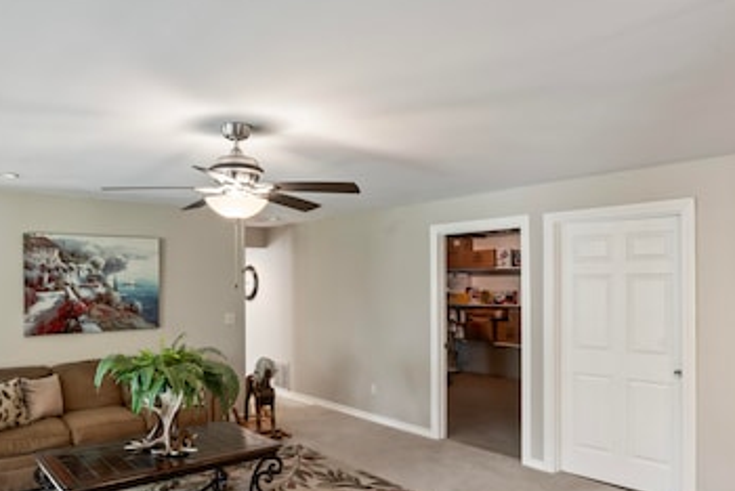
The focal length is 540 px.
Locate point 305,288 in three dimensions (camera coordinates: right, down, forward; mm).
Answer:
(-872, 612, 7152)

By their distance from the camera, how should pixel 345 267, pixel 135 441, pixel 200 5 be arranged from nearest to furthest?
pixel 200 5, pixel 135 441, pixel 345 267

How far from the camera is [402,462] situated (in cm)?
465

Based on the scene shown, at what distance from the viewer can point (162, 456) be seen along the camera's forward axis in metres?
3.17

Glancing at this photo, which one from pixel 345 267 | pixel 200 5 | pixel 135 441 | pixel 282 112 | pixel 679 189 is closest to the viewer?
pixel 200 5

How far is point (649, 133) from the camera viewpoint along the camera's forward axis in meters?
3.30

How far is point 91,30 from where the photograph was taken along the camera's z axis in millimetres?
1848

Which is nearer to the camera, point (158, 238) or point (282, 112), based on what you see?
point (282, 112)

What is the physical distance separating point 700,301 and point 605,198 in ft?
3.28

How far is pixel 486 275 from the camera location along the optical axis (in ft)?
30.3

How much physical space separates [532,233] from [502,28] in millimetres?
3067

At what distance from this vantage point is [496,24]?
6.32 feet

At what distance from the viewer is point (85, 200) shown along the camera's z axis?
5131mm

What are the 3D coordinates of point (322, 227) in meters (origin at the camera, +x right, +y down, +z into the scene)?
(-0.62, -0.19, 6.90)

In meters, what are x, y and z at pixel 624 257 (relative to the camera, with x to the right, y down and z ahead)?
(1.93, 0.12, 4.34)

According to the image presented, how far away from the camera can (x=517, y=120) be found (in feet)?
9.89

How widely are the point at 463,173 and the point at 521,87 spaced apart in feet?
5.83

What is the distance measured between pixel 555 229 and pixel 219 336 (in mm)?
3680

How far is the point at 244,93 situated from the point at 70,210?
349cm

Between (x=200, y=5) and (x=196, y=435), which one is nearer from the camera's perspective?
(x=200, y=5)

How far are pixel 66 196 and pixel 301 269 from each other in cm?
309

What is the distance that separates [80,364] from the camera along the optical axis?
4.75 m
